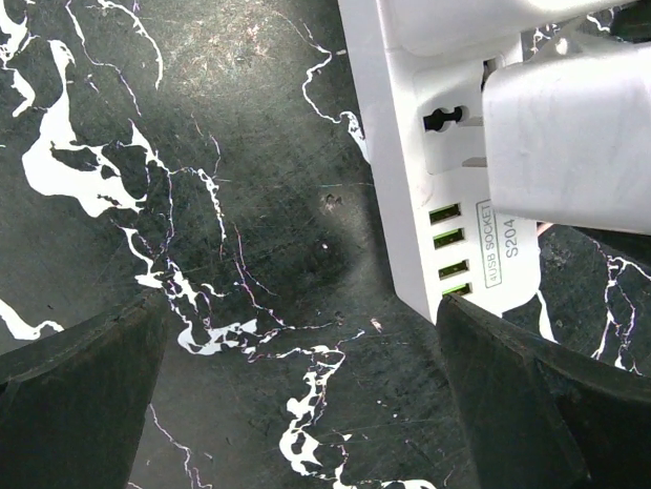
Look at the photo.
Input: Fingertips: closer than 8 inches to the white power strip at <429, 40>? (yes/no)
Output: Yes
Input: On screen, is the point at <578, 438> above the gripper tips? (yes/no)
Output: No
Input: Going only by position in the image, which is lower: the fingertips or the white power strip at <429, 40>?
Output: The fingertips
